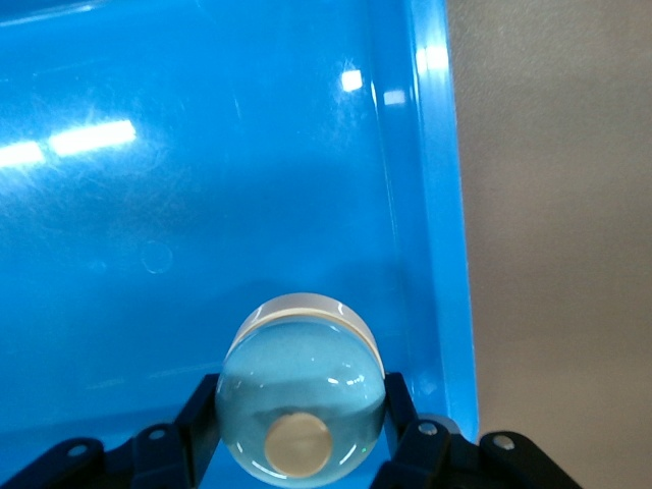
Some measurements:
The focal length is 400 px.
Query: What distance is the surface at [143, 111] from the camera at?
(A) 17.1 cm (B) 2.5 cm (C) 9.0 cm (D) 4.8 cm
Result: A
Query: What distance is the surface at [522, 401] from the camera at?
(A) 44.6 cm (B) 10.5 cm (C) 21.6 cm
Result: C
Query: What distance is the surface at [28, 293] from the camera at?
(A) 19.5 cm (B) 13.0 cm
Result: A
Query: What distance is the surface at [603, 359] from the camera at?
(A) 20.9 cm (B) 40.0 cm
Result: A
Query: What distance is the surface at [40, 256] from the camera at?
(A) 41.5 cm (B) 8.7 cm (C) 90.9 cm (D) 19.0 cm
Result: D
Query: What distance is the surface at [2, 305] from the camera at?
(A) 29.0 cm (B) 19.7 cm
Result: B
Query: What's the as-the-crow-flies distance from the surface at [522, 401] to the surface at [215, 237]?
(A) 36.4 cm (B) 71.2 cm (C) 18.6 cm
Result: C
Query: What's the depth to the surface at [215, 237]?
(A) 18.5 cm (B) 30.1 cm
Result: A
